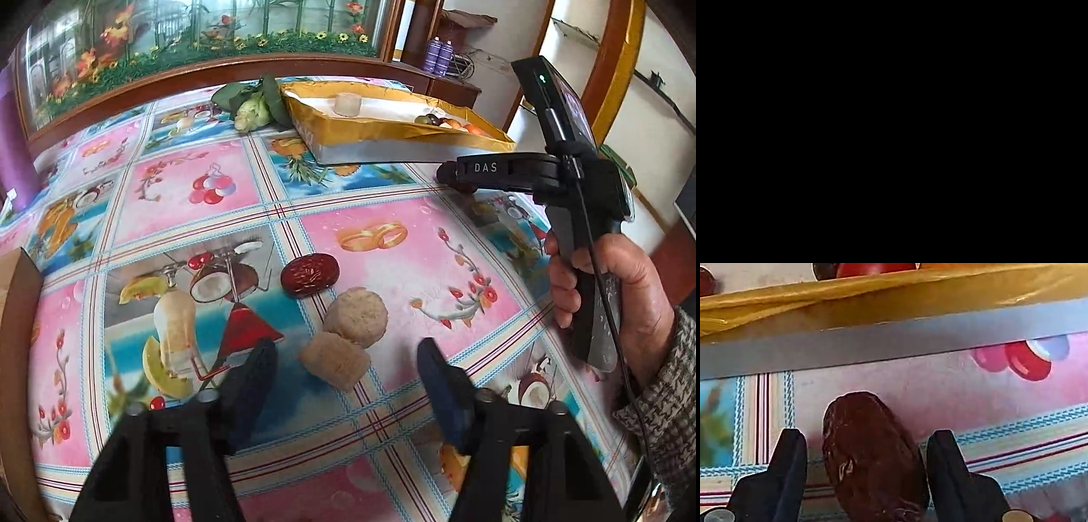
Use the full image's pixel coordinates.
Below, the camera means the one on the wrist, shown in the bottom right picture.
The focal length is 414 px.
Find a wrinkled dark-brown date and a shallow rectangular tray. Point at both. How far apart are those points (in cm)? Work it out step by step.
Wrinkled dark-brown date: at (872, 461), depth ≈ 10.4 cm
Shallow rectangular tray: at (708, 315), depth ≈ 11.4 cm
Gap across the image ≈ 6.1 cm
Depth gap = 11.4 − 10.4 = 1.0 cm
Total distance = √(gap across the image² + depth gap²) = √(6.1² + 1.0²) = 6.2 cm
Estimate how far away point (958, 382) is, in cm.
14.3
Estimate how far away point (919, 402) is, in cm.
14.0
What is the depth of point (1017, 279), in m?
0.116
